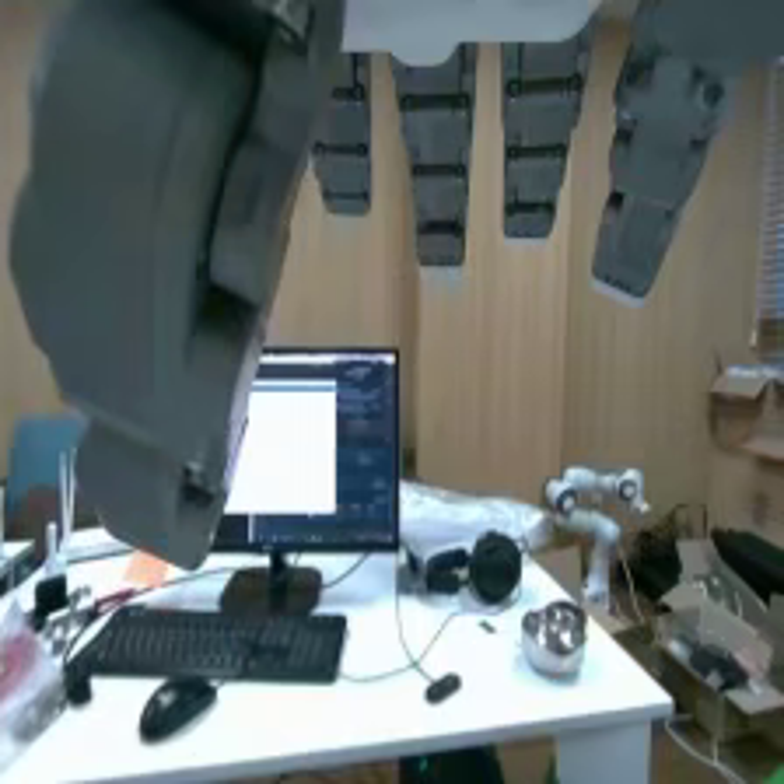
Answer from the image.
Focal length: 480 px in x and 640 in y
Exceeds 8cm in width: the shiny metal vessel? Yes
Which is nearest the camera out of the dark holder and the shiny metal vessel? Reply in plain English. In the comparison between the dark holder and the shiny metal vessel, the closer to the camera is the shiny metal vessel.
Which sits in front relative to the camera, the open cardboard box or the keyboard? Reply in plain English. Comparing how far the open cardboard box and the keyboard are from the camera, the nearer is the keyboard.
